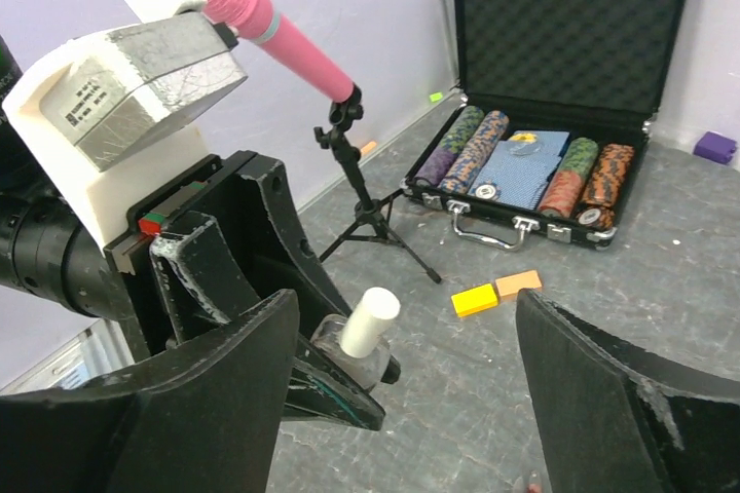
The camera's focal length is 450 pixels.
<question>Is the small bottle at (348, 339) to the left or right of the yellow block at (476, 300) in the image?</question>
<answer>Left</answer>
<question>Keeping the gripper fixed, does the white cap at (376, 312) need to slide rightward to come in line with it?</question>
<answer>Yes</answer>
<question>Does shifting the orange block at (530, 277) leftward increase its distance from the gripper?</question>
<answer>No</answer>
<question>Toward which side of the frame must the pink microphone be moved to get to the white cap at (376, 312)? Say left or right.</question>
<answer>Right</answer>
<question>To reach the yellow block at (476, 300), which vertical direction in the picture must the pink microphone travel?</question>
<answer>Down</answer>
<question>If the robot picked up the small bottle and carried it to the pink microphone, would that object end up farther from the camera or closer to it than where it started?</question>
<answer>Farther</answer>
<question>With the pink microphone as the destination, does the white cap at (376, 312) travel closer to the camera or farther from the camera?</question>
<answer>Farther</answer>
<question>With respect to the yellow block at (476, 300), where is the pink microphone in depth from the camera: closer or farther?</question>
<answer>Closer</answer>
